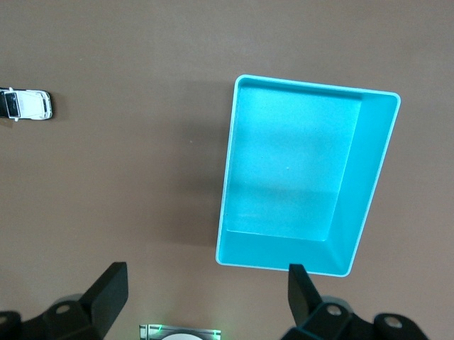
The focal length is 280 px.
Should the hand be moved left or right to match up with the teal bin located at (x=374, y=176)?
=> right
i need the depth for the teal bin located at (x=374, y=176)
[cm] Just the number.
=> 43.0
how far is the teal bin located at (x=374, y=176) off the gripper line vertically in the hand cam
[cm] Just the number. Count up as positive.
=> 2.0
